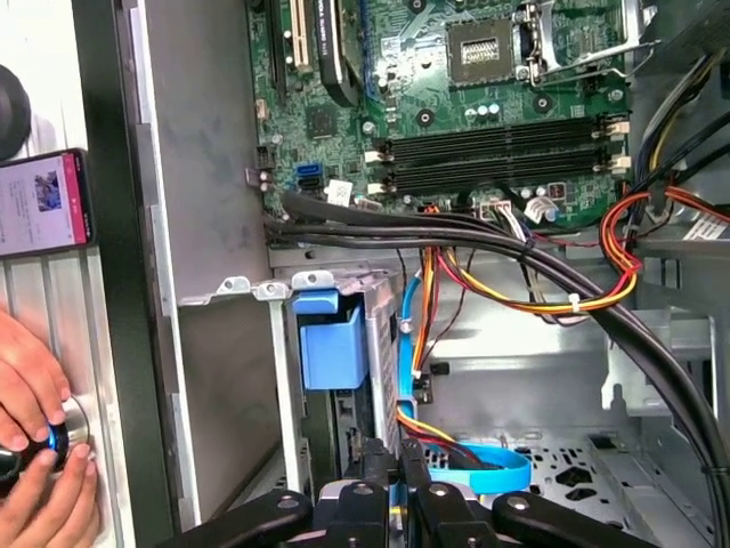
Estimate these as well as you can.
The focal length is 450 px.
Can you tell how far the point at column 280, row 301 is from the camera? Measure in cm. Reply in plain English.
Looking through the camera, the point at column 280, row 301 is about 18.5 centimeters away.
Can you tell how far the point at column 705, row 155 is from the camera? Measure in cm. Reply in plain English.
Looking through the camera, the point at column 705, row 155 is about 27.9 centimeters away.
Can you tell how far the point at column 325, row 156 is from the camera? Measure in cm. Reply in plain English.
Looking through the camera, the point at column 325, row 156 is about 31.7 centimeters away.
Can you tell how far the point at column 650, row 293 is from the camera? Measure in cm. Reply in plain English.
Looking through the camera, the point at column 650, row 293 is about 26.8 centimeters away.
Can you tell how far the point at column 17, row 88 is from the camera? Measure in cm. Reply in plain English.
Looking through the camera, the point at column 17, row 88 is about 37.3 centimeters away.
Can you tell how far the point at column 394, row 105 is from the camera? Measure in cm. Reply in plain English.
Looking through the camera, the point at column 394, row 105 is about 30.4 centimeters away.
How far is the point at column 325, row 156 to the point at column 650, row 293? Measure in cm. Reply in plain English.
A straight line from the point at column 325, row 156 to the point at column 650, row 293 would be 22.5 centimeters long.
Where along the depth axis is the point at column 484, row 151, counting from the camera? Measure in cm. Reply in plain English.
The estimated depth of the point at column 484, row 151 from the camera is 29.3 centimeters.
